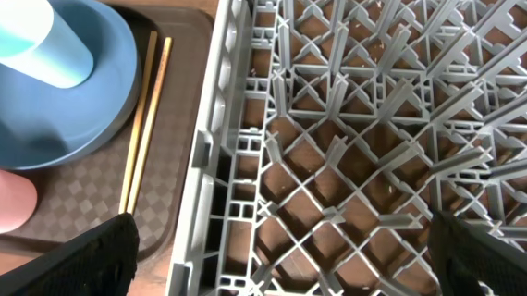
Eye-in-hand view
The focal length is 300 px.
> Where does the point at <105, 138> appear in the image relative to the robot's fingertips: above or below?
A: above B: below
A
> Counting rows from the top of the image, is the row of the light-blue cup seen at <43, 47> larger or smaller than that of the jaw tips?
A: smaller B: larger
A
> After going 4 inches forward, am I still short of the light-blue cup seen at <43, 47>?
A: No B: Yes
B
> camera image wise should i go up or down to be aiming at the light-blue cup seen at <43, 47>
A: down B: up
B
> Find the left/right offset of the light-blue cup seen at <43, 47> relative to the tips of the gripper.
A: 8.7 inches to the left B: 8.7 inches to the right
A
